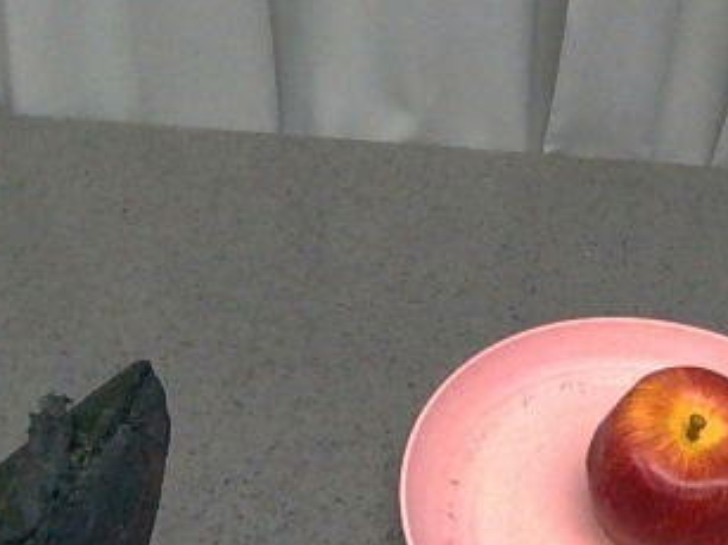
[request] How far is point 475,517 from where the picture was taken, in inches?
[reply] 16.7 inches
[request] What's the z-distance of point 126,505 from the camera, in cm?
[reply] 9.2 centimeters
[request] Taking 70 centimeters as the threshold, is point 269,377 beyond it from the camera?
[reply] Nope
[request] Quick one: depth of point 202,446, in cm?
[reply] 47.5 centimeters
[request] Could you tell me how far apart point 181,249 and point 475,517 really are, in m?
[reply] 0.276 meters
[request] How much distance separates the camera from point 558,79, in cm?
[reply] 66.3 centimeters
